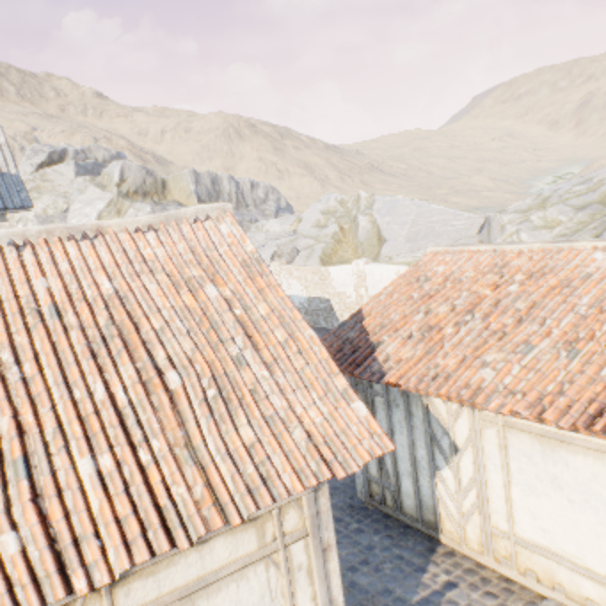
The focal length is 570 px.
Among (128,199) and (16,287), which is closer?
(16,287)

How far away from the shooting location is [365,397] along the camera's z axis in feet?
35.4

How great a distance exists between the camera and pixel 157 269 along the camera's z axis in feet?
24.0

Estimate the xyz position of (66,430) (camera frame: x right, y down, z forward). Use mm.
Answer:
(-2388, 1282, 5499)

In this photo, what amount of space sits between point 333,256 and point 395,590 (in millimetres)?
24705

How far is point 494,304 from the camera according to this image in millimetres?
9569

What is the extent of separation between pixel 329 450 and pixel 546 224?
16645 mm

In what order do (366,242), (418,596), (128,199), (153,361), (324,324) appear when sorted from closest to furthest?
(153,361) → (418,596) → (324,324) → (366,242) → (128,199)

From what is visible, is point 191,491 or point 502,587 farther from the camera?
point 502,587

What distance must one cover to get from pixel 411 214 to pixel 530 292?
2186 cm

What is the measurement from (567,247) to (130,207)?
4299 centimetres

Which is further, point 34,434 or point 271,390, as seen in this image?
point 271,390

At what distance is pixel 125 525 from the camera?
16.8 ft

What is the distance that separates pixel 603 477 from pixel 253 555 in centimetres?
448

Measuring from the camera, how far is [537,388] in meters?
7.29

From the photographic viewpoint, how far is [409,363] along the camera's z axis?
8.94m

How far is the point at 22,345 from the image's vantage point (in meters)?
5.92

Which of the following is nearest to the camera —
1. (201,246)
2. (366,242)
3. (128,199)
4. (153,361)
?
(153,361)

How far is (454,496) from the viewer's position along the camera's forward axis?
9.55 metres

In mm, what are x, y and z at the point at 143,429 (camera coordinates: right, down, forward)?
(-1684, 1307, 5787)

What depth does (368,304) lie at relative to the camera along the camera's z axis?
11565mm

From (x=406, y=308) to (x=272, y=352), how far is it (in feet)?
14.1

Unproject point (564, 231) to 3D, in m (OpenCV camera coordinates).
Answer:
(8.34, -2.35, 19.61)
